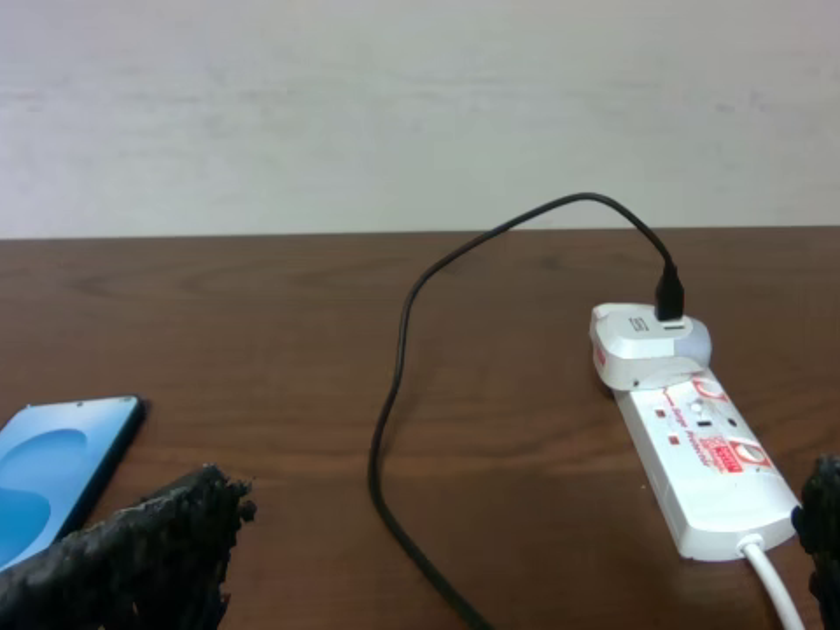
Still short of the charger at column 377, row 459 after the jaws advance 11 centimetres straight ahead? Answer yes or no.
yes
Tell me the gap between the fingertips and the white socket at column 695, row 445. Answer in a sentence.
The Euclidean distance from the gripper fingertips to the white socket at column 695, row 445 is 24 centimetres.
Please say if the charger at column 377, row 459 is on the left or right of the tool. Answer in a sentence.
Relative to my fingers, the charger at column 377, row 459 is on my left.
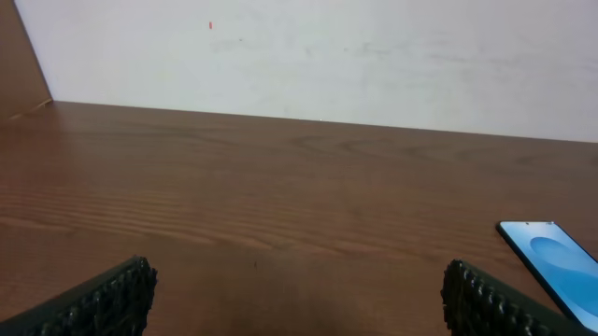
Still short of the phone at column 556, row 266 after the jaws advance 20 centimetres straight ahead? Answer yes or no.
no
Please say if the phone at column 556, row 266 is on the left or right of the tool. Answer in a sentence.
Relative to my fingers, the phone at column 556, row 266 is on my right.
